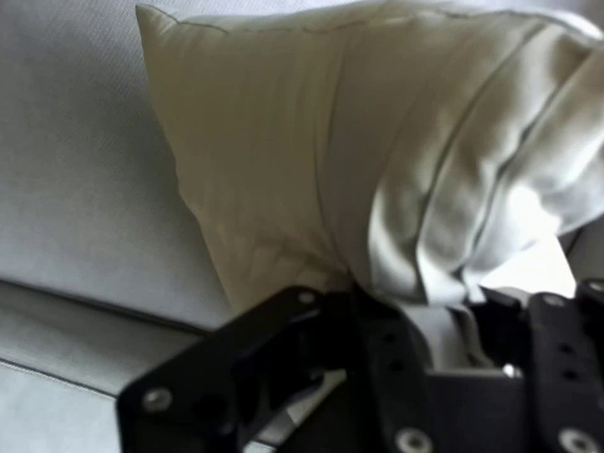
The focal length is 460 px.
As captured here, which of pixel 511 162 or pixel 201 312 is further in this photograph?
pixel 201 312

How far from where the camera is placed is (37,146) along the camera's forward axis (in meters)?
0.375

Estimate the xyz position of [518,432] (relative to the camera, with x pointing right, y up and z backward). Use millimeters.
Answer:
(36, -35, -79)

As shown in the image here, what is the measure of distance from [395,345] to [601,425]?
0.036 meters

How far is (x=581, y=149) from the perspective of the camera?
0.098 m

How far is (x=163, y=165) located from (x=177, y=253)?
8.0 centimetres

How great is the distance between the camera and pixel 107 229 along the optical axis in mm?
400

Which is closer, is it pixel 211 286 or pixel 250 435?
pixel 250 435

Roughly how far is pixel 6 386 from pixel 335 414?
1.139 feet

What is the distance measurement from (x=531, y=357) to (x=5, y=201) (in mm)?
414

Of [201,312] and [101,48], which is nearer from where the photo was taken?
[101,48]

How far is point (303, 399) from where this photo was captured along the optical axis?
119mm

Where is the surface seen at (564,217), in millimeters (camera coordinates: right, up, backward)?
(60, 2, -108)

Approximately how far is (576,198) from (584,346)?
3.2 centimetres

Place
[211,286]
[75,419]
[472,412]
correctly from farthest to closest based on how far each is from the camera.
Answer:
1. [211,286]
2. [75,419]
3. [472,412]

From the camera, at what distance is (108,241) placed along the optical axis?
40.3 centimetres

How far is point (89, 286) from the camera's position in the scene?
0.411 m

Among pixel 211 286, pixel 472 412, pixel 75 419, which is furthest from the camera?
pixel 211 286

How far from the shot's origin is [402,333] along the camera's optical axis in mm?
100

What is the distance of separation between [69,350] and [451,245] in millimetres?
348

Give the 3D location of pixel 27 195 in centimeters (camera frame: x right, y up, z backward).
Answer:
(-23.1, 2.6, -38.3)

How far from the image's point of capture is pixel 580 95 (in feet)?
0.323

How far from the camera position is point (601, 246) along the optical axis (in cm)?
47.2
